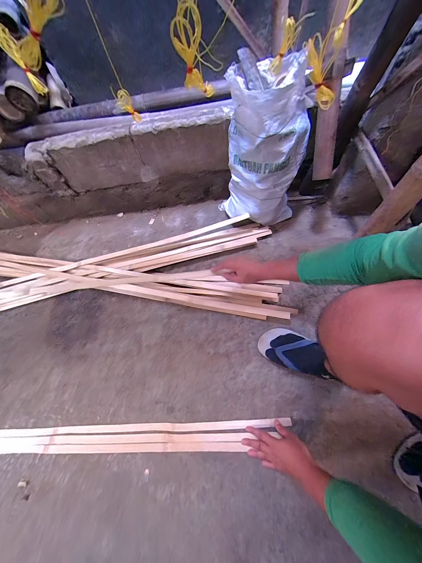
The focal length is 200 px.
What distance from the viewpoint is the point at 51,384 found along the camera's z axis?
0.698 meters

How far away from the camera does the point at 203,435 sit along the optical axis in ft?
1.894

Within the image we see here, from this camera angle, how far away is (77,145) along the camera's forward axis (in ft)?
2.338

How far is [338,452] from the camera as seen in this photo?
1.732 feet

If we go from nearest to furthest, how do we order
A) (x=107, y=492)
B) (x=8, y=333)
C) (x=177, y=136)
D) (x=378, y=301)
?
1. (x=378, y=301)
2. (x=107, y=492)
3. (x=177, y=136)
4. (x=8, y=333)

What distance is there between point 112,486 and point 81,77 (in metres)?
1.589

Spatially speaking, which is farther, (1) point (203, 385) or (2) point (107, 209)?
(2) point (107, 209)

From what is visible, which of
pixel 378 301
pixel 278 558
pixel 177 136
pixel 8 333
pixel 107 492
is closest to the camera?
pixel 378 301

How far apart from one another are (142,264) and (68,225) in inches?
21.05

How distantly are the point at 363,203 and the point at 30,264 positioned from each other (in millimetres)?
1454

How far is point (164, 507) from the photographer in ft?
1.721

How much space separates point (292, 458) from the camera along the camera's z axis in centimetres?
46.4

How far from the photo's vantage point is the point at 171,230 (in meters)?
0.939

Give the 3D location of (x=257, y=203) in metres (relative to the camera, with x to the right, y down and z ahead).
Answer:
(0.179, -0.298, 0.747)

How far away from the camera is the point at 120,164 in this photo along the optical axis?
77.8 cm

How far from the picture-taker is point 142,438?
594mm

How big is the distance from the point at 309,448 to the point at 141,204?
1.113 m

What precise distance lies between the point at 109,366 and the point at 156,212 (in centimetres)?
70.4

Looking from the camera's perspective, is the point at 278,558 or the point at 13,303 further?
the point at 13,303

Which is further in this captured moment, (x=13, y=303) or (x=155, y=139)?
(x=13, y=303)

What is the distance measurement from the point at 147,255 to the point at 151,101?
1.979 feet

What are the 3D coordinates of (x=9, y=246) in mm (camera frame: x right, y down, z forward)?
(-1019, -179, 993)

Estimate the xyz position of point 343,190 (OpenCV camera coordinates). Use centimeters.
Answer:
(53.7, -36.9, 79.6)
